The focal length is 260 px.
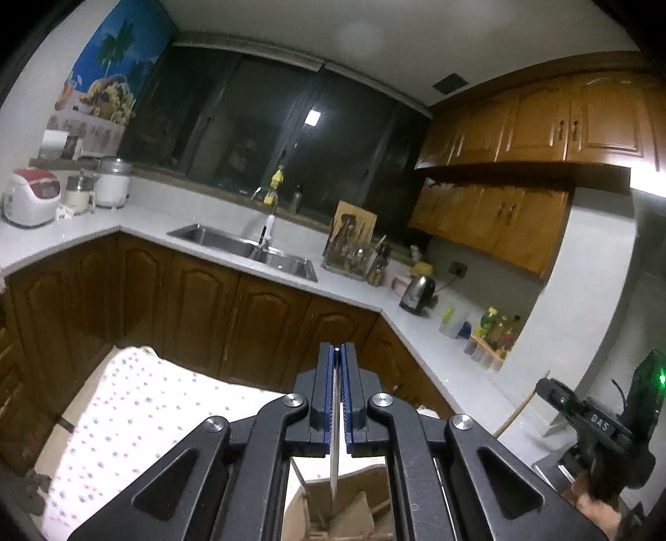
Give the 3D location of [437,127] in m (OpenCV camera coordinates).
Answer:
(0.813, -1.257, 1.676)

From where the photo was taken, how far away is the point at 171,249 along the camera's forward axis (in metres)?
1.038

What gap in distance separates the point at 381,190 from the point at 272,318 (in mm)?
1351

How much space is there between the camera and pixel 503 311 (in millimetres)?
1273

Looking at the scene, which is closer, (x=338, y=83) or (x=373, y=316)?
(x=373, y=316)

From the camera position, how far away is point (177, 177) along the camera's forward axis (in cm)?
149.0

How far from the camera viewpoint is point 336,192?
1892 mm

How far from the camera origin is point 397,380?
108.2 cm

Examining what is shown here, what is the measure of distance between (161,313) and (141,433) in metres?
1.052

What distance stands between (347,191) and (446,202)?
0.750 m

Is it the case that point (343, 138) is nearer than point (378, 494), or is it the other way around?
point (378, 494)

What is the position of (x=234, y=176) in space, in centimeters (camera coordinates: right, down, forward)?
(-74.2, -80.0, 168.3)

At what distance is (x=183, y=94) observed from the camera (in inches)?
53.08

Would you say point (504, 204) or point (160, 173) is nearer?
point (504, 204)

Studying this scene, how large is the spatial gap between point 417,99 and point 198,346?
240.8cm

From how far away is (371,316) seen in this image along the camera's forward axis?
4.579ft

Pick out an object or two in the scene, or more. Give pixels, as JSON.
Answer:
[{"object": "spotted cloth", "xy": [125, 416]}, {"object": "wooden holder", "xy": [346, 516]}, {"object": "thin metal utensil", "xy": [334, 466]}]

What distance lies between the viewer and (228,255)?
1175 millimetres
